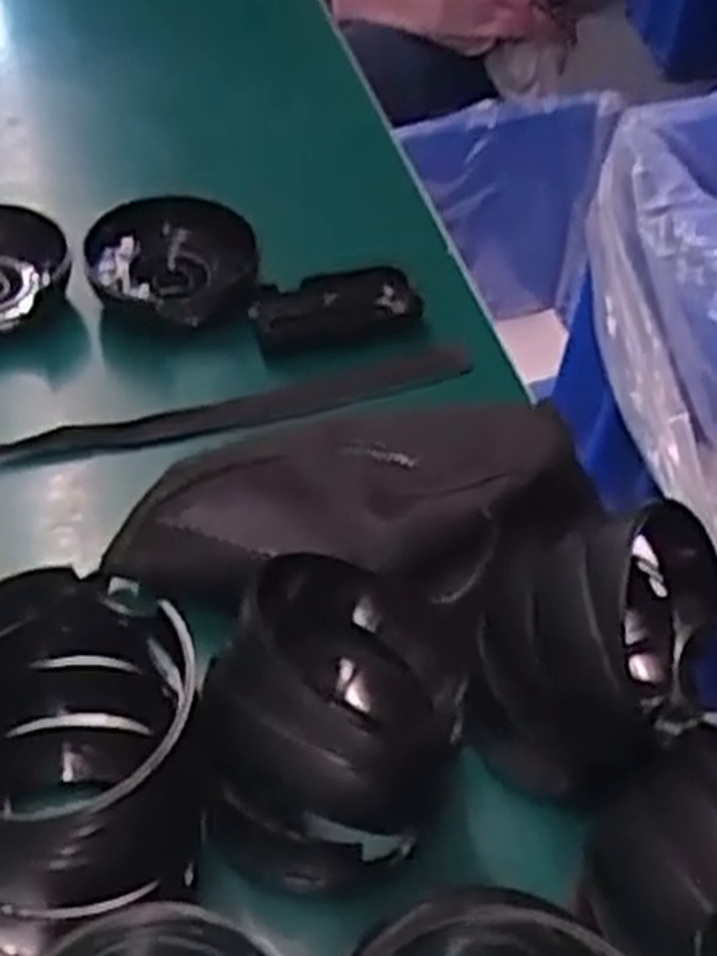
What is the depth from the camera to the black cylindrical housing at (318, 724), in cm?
50.7
